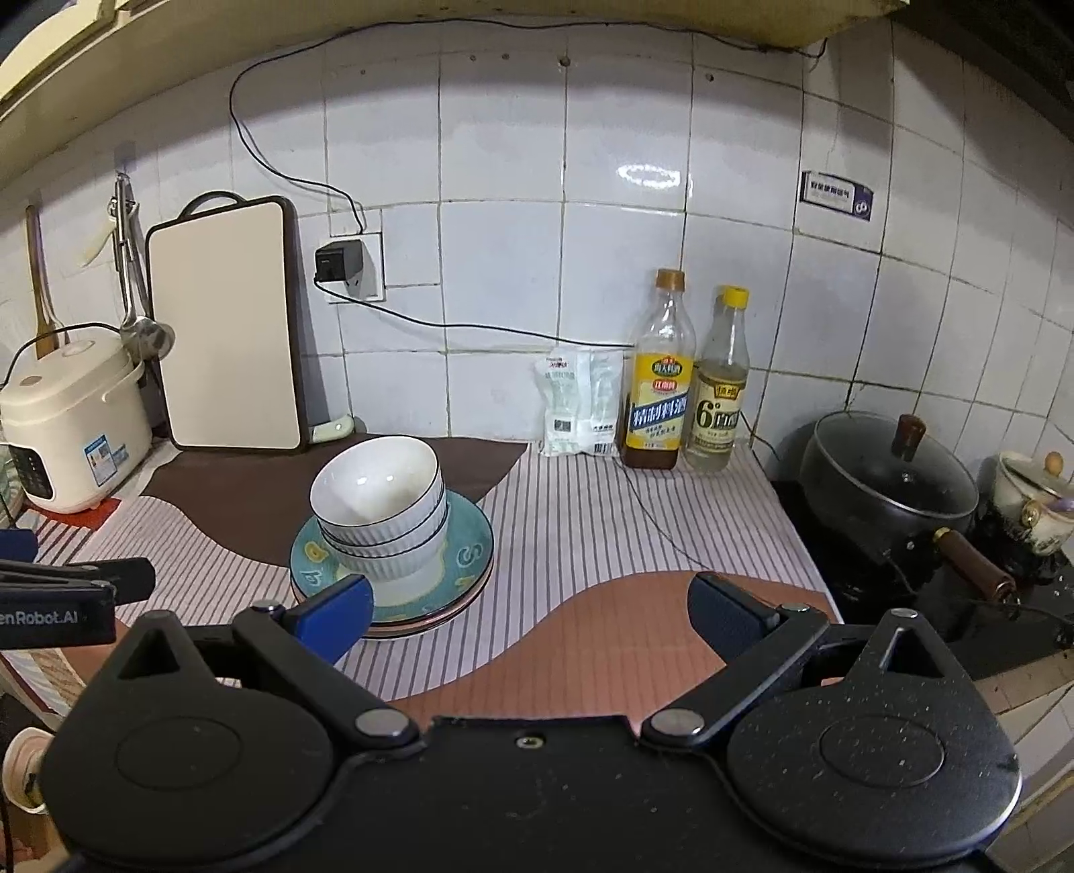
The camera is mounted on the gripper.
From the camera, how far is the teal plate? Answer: ~18.3 inches
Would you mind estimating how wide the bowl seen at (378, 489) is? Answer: ~4.6 inches
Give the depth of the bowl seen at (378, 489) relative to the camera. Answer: ~17.7 inches
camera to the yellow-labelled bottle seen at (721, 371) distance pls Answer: ~23.6 inches
